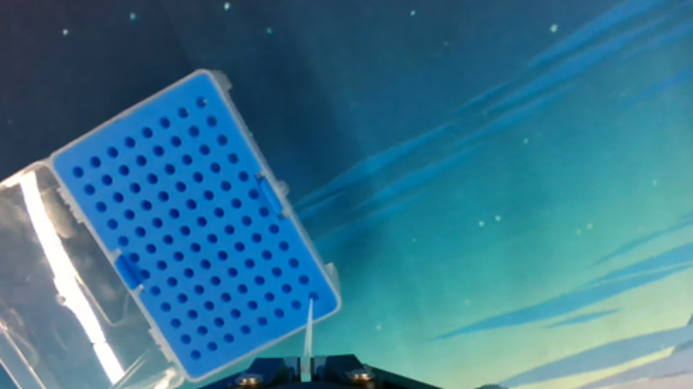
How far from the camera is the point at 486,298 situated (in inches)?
12.81

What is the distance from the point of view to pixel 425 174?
12.24 inches

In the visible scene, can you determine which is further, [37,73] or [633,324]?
[633,324]

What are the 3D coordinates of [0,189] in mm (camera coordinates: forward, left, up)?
(306, 170, 2)

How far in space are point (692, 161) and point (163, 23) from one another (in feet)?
0.841

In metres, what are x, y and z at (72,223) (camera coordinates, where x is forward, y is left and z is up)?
(0.309, 0.135, -0.014)

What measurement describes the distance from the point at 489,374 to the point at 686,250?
114 millimetres

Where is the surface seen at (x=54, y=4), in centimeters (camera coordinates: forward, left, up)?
(29.1, 13.5, 8.8)

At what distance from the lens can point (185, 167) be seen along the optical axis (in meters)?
0.273

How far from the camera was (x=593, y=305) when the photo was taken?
0.327 metres

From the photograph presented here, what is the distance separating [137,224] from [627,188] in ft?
0.754

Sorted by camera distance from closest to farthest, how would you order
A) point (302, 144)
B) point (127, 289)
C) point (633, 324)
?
point (127, 289) → point (302, 144) → point (633, 324)

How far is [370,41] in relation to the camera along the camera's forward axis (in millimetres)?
297

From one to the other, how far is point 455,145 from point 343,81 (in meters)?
0.062

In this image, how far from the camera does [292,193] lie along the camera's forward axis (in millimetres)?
313

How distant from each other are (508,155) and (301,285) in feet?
0.383

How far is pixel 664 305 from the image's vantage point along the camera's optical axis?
32.7 cm

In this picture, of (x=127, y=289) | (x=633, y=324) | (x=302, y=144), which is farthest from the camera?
(x=633, y=324)

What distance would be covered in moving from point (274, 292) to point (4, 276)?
145 mm

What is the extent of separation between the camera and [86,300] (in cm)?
32.0

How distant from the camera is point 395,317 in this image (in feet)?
1.075

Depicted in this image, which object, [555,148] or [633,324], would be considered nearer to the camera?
[555,148]
